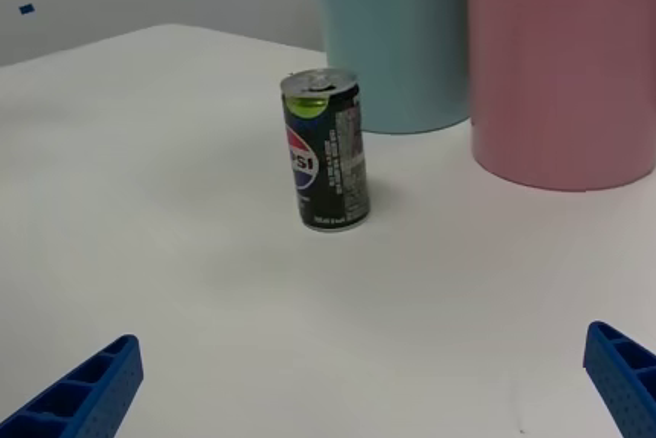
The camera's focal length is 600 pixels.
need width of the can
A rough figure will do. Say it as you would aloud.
Five centimetres.

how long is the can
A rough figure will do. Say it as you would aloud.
Eleven centimetres.

